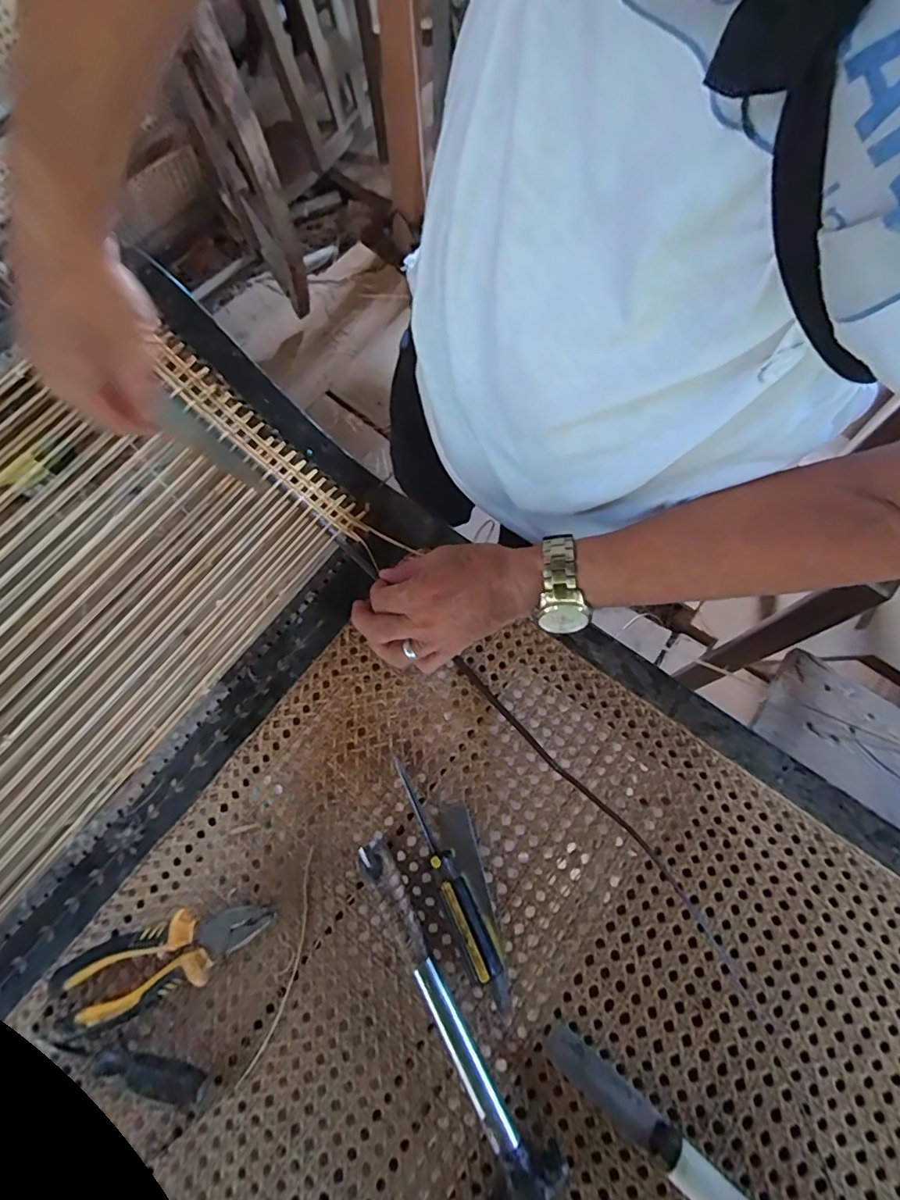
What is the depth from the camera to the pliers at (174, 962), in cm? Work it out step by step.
Edge pixels: (61, 996), (268, 905)
Real size across the line of sight ≈ 16.6 cm
Size in pixels = √((268 - 61)² + (996 - 905)²) = 226 px
Focal length ≈ 540 px
Distance = focal length · real size / size in pixels = 540 · 16.6 / 226 = 39.7 cm
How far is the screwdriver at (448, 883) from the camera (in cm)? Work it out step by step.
Edge pixels: (398, 758), (493, 983)
Real size across the line of sight ≈ 18.3 cm
Size in pixels = √((493 - 398)² + (983 - 758)²) = 244 px
Distance = focal length · real size / size in pixels = 540 · 18.3 / 244 = 40.5 cm
